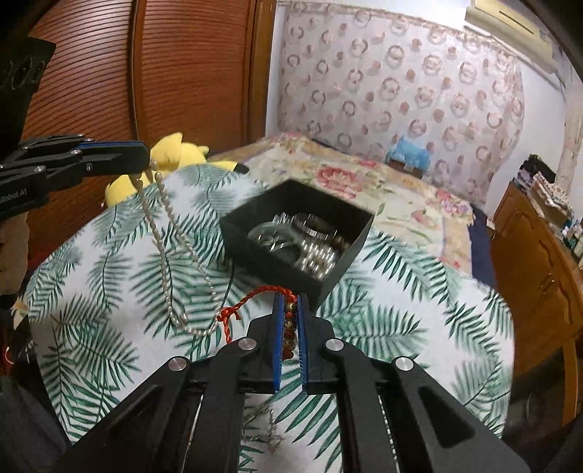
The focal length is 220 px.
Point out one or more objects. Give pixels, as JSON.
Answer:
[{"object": "red cord bracelet", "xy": [289, 333]}, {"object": "thin silver chain", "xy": [269, 426]}, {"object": "black jewelry box", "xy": [350, 254]}]

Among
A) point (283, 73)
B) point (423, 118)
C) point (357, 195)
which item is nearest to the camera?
point (357, 195)

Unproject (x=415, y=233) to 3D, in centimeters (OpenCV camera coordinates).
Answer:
(50.3, -4.7, 80.0)

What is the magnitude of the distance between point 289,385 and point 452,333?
19.4 centimetres

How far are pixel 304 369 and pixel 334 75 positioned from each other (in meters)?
2.21

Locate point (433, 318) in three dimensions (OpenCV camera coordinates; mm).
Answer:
(168, 85, 214)

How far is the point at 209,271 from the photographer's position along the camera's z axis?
248 millimetres

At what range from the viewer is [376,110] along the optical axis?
1598mm

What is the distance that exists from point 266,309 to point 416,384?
0.585ft

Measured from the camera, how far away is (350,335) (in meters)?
0.20

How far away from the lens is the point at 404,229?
0.82 metres

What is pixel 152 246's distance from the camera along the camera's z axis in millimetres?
269

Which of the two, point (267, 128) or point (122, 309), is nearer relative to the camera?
point (122, 309)

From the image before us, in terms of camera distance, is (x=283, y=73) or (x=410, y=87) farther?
(x=283, y=73)

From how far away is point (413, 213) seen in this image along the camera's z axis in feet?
3.02

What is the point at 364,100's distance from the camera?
1.59m

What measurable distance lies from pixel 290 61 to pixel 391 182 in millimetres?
1637

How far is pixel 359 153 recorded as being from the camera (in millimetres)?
1924
